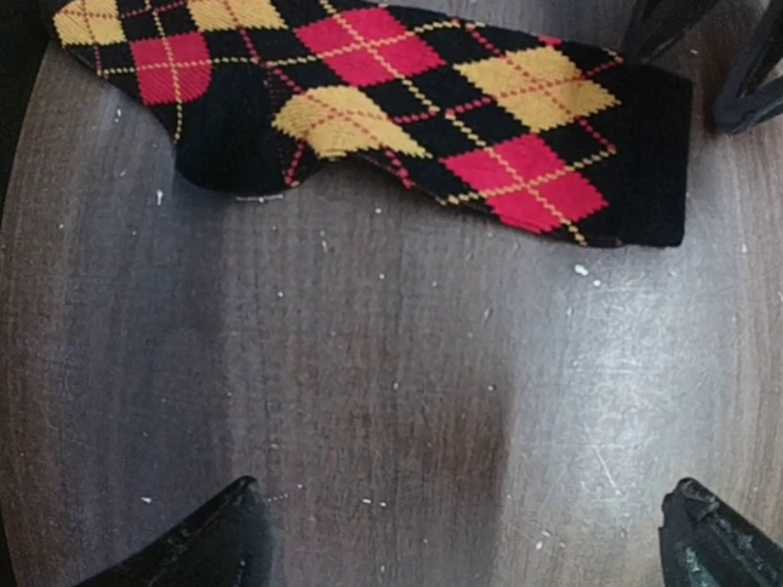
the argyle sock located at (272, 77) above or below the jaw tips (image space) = above
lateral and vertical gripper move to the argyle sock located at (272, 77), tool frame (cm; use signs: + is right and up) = [-7.2, 8.4]
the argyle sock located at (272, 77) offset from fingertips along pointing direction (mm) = 109
